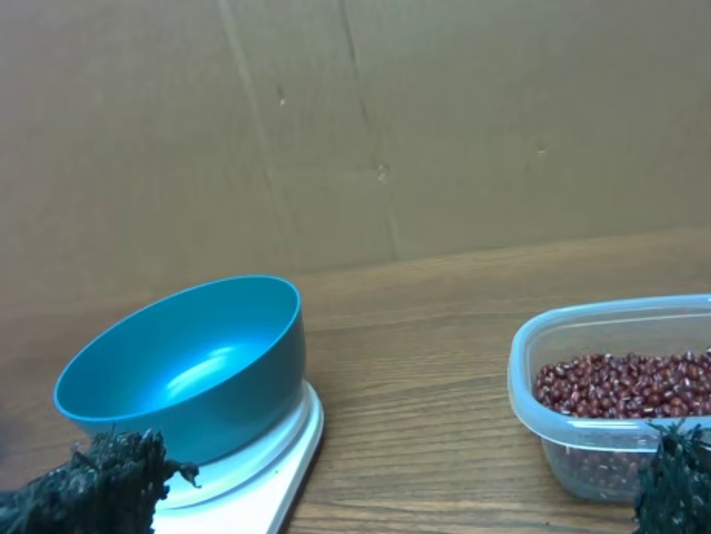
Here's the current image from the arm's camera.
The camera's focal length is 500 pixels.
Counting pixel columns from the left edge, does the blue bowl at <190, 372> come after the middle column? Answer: no
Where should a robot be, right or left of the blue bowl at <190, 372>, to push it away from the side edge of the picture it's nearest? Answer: left
